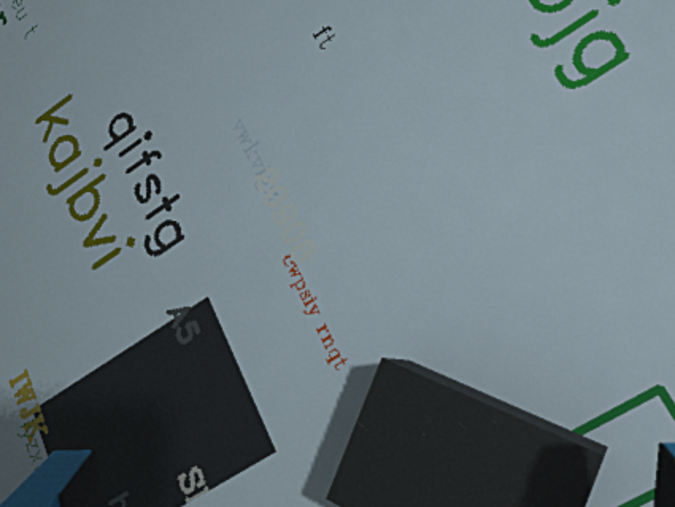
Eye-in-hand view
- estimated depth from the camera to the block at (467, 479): 18.9cm.
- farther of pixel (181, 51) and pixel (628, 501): Pixel (181, 51).
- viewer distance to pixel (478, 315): 22.1cm.
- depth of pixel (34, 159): 30.2cm.
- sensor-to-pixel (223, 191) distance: 26.5cm.
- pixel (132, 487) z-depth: 25.9cm.
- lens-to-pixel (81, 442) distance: 27.0cm.
